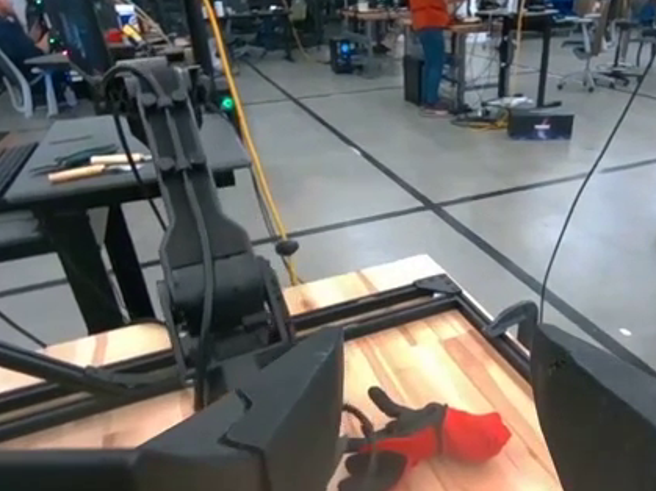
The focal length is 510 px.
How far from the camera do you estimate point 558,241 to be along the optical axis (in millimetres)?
2604

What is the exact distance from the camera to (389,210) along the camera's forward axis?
3351mm

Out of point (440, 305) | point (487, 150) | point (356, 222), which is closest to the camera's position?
point (440, 305)

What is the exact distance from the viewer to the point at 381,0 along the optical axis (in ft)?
22.247

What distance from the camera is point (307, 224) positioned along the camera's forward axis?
3295 millimetres

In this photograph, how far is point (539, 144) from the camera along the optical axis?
14.084 ft

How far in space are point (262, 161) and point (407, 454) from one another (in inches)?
162.09

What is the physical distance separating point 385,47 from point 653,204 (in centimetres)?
539.1

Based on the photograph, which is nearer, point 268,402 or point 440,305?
point 268,402

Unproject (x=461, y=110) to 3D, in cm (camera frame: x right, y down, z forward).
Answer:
(140.4, -141.8, 520.7)

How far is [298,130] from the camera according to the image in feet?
17.225

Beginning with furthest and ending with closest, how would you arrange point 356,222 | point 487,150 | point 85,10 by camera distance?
1. point 487,150
2. point 356,222
3. point 85,10

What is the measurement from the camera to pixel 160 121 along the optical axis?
429mm

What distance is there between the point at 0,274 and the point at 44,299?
47.9 centimetres

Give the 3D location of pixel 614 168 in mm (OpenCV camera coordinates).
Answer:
(2210, -602, 3659)

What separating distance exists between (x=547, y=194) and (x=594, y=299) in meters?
1.294

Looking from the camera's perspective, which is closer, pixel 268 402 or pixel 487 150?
pixel 268 402

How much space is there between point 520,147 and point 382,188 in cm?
143.4

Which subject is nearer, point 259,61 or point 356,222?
point 356,222

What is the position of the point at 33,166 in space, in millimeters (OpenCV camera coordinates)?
(-620, -167, 1169)

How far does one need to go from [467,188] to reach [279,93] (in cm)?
399.1

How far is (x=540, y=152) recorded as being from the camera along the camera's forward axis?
4.127 meters

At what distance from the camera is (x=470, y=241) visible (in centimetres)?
287.3
